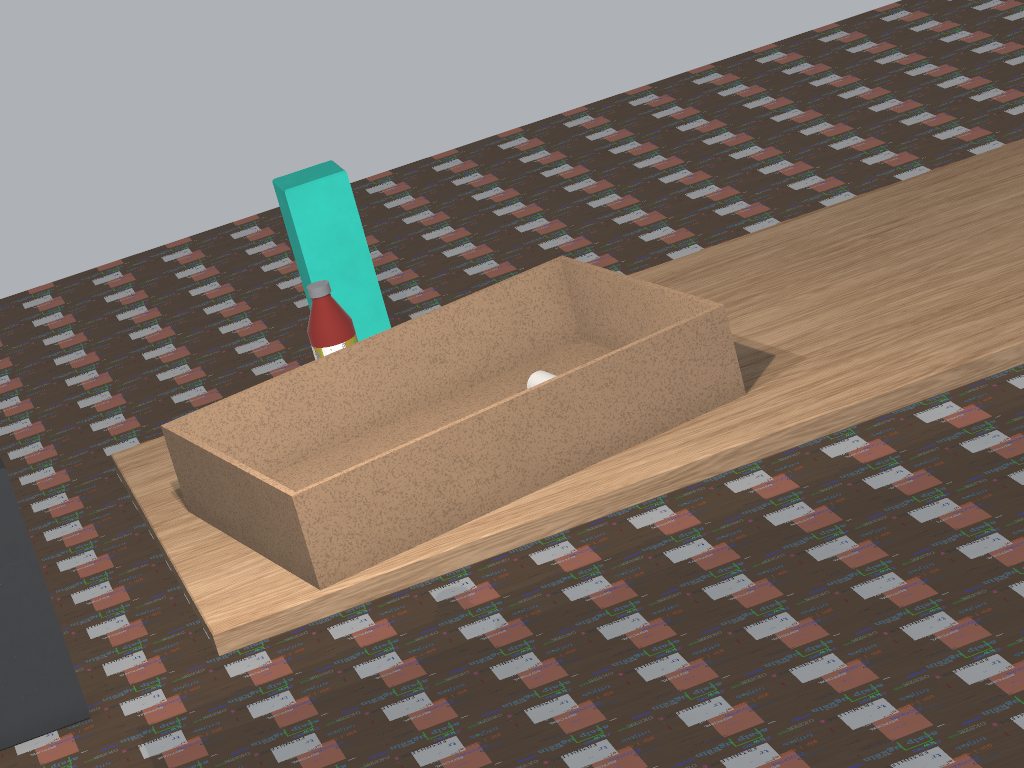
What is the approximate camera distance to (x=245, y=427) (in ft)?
11.838

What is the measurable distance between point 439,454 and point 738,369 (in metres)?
0.415

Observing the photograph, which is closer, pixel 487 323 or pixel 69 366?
pixel 487 323

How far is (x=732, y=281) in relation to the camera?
389.4 centimetres

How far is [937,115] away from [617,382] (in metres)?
4.079

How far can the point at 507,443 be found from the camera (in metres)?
3.340

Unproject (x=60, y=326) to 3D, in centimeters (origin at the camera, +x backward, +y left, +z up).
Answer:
(-752.6, 119.4, 15.2)

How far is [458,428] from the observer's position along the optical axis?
3.305 meters

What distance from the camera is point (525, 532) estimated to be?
330.0 centimetres

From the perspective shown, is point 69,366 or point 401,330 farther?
point 69,366

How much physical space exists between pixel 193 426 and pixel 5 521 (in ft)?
5.023

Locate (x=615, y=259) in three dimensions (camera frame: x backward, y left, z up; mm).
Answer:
(-6868, -250, 300)

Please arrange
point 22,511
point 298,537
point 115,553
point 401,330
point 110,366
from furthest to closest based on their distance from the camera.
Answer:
point 110,366 → point 22,511 → point 115,553 → point 401,330 → point 298,537

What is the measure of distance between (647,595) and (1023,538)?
2.189ft

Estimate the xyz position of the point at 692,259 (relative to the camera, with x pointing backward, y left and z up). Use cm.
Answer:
(-402.5, -25.5, 17.6)

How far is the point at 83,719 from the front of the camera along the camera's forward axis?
5151mm

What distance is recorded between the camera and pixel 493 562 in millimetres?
5355

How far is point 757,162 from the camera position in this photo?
7315 mm

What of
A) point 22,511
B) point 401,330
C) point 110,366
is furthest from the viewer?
point 110,366

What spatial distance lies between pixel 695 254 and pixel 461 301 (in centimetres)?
46.3

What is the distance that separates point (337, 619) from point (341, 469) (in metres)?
1.733

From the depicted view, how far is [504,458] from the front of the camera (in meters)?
3.342
